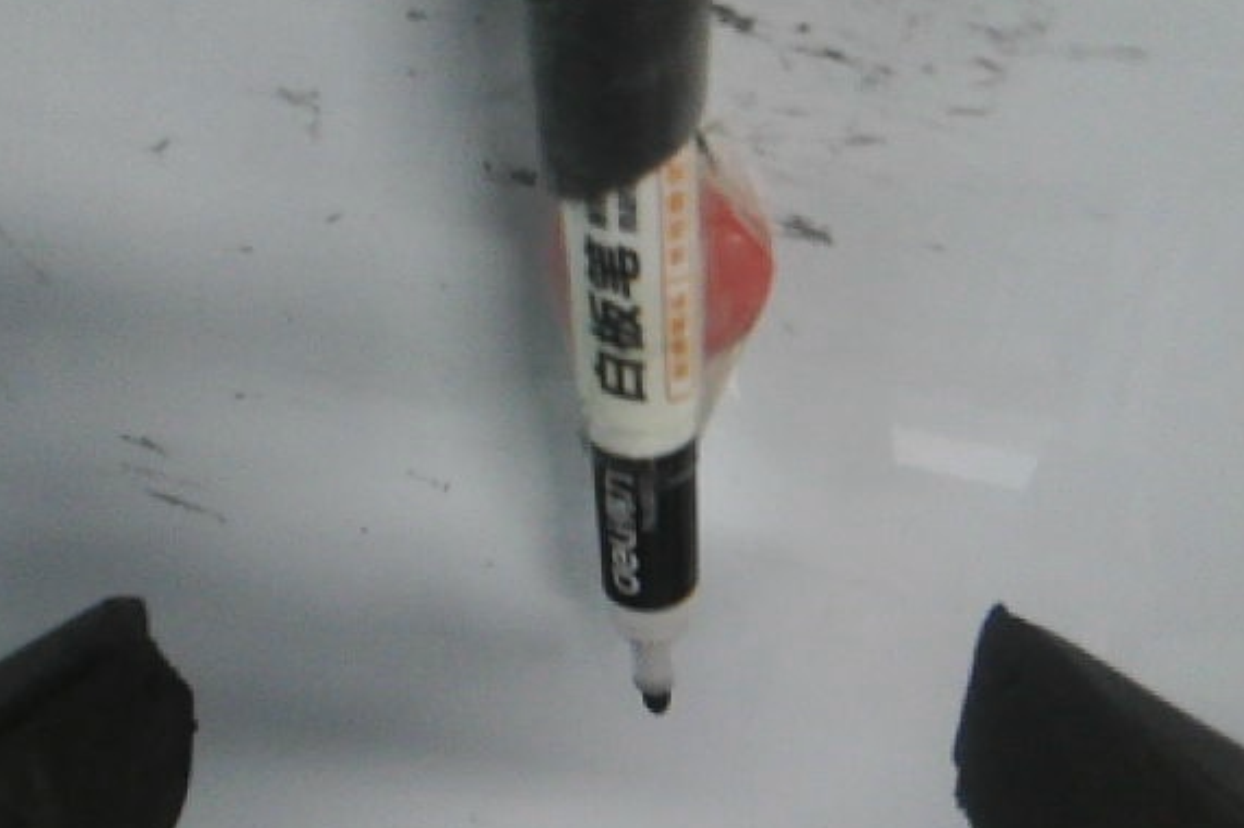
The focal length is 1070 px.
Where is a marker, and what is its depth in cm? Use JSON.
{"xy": [635, 262], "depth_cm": 11.8}
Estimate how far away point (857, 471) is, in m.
0.173
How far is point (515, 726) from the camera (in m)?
0.230
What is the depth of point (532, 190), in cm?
14.4
